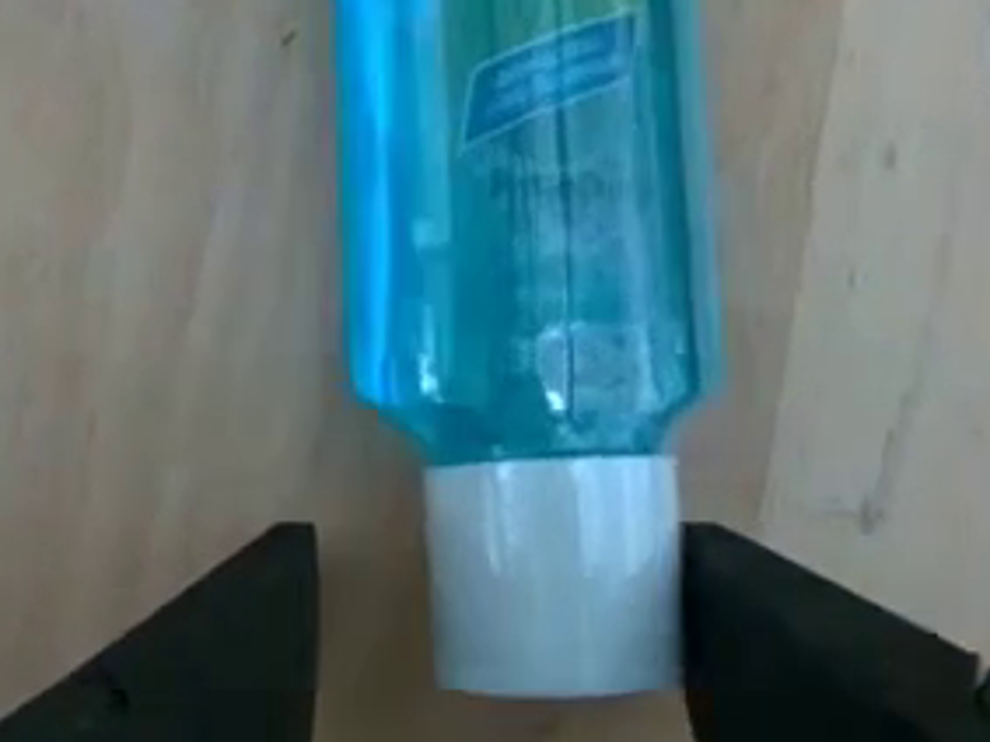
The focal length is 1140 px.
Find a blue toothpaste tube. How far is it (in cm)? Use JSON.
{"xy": [508, 155], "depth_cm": 9.3}
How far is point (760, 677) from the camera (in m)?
0.086
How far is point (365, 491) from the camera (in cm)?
10.7
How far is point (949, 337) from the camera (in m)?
0.118
